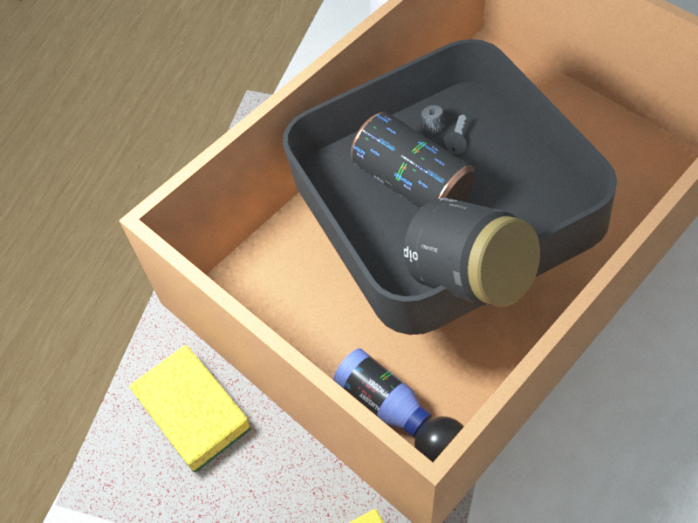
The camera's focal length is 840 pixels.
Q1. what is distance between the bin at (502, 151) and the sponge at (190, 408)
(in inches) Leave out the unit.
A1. 17.1

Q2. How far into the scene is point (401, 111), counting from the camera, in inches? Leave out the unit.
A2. 38.9

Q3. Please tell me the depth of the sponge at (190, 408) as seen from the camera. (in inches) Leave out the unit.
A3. 34.4

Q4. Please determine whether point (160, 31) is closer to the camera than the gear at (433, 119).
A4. No

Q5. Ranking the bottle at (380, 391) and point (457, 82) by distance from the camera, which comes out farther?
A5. point (457, 82)

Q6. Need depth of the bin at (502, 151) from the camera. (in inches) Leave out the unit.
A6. 36.7

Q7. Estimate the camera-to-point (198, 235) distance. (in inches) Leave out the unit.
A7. 36.6

